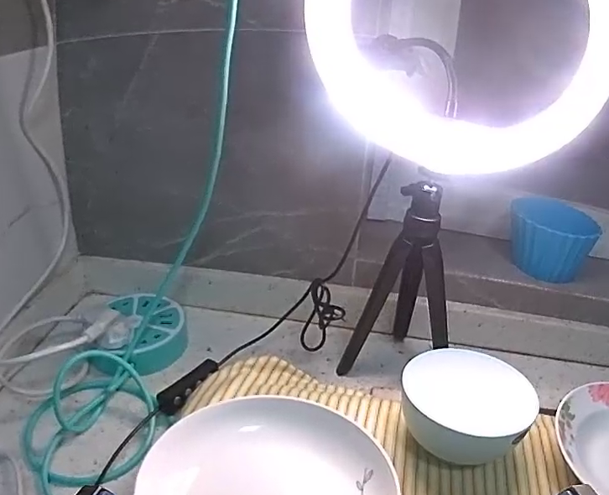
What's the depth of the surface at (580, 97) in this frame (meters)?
About 0.355 meters.
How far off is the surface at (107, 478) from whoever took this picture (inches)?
About 14.1 inches.
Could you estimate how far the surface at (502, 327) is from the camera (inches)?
About 20.8 inches.
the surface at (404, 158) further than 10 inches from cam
Yes.
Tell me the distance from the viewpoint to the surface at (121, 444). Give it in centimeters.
About 39.5 centimeters.
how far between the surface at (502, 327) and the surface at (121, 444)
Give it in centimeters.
About 40.4 centimeters.
